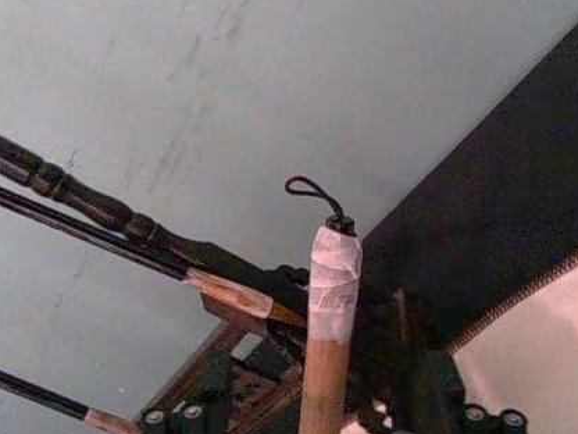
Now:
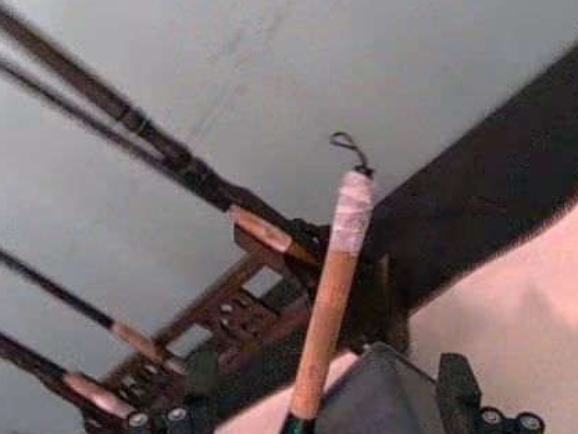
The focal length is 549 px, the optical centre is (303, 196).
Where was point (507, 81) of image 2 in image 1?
[522, 53]
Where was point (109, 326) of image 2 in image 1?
[81, 416]
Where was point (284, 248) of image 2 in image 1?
[264, 313]
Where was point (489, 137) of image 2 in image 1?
[509, 124]
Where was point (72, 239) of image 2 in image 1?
[57, 295]
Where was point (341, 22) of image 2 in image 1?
[310, 12]
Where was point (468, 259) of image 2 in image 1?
[504, 287]
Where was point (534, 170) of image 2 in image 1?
[572, 164]
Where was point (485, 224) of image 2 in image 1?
[519, 239]
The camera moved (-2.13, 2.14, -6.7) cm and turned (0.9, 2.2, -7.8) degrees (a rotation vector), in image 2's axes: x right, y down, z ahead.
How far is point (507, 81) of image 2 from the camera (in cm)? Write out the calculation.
In image 1: (522, 53)
Lens distortion: small
Without the rotation = (522, 53) rotated by (-0.9, -2.2, 7.8) degrees = (514, 93)
Disparity in y = 93 - 81 = 12 px
Pixels from centre = 93 - 196 = -103 px
Depth = (focal length * move down - pixels from centre * move ahead) / disparity = (549 * 2.14 - (-103) * (-6.7)) / 12 = (1174.86 - 690.1) / 12 = 484.76 / 12 = 40.4 cm
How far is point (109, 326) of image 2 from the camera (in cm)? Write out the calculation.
In image 1: (81, 416)
Lens distortion: small
Without the rotation = (81, 416) rotated by (-0.9, -2.2, 7.8) degrees = (25, 396)
Disparity in x = 25 - 109 = -84 px
Pixels from centre = 25 - 303 = -278 px
Depth = (focal length * move right - pixels from centre * move ahead) / disparity = (549 * (-2.13) - (-278) * (-6.7)) / (-84) = (-1169.37 - 1862.6) / (-84) = -3031.97 / (-84) = 36.1 cm
